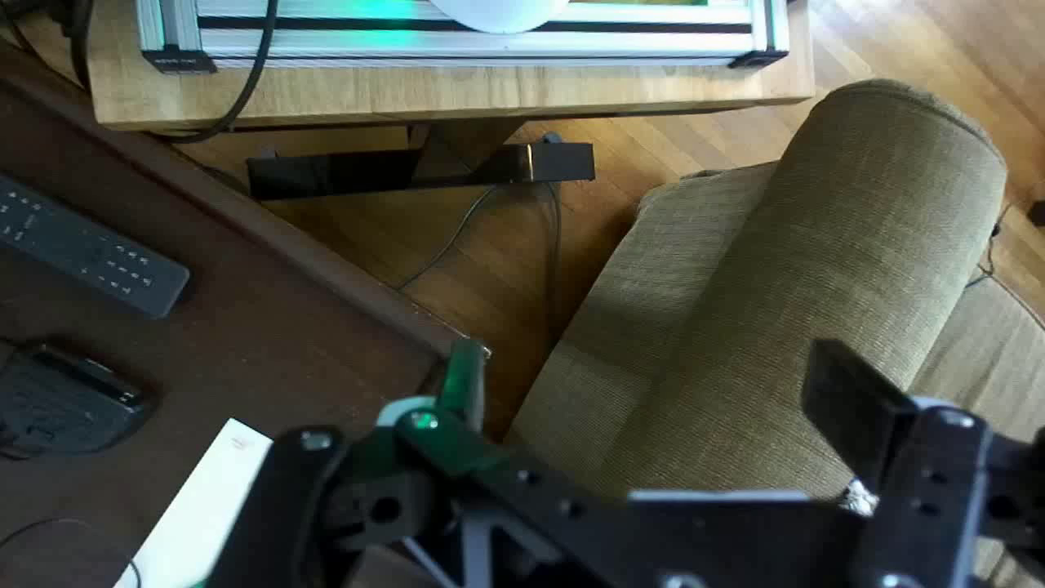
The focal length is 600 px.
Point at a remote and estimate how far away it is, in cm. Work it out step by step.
Position in the image: (49, 231)
Opposite edges: (70, 274), (96, 223)
Span in the image = √((96 − 70)² + (274 − 223)²) = 57 px
Real span ≈ 4.4 cm
Distance from the camera = focal length × real span ÷ span in the image = 600 × 4.4 ÷ 57 = 46.3 cm
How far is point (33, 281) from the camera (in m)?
0.478
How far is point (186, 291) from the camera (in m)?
0.504
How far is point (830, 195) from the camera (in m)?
0.636
